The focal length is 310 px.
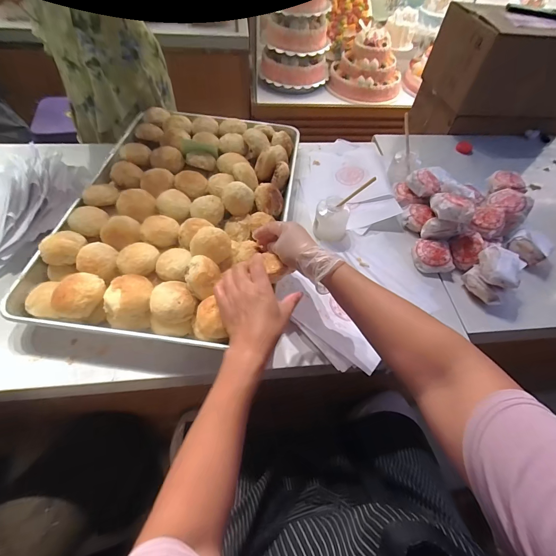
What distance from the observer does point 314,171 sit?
29.51 inches

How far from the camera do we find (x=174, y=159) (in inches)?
25.67

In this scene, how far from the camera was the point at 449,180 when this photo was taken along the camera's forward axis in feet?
2.241

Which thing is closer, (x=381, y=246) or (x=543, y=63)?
(x=381, y=246)

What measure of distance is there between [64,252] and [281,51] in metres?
1.442

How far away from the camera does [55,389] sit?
45.2cm

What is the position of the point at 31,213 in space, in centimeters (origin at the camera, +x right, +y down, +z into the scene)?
(-43.2, -11.4, 54.8)

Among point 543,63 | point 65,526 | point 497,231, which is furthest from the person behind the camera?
point 543,63

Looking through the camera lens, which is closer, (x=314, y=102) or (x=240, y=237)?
(x=240, y=237)

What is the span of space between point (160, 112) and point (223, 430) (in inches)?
27.64

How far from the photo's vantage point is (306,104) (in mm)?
1572

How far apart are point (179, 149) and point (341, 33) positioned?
1.452 metres

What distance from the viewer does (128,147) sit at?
2.147 ft

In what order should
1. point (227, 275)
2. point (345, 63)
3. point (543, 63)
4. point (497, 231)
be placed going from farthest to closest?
1. point (345, 63)
2. point (543, 63)
3. point (497, 231)
4. point (227, 275)

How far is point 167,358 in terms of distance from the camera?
48.4 cm

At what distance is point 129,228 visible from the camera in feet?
1.753

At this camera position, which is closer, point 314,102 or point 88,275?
point 88,275

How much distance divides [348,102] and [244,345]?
1576 millimetres

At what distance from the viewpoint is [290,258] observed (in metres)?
0.446

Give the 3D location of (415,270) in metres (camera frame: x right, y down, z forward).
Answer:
(0.263, -0.015, 0.598)

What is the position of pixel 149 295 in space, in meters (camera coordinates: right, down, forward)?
(-0.195, 0.027, 0.474)

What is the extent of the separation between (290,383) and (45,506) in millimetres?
463

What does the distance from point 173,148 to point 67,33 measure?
0.303m
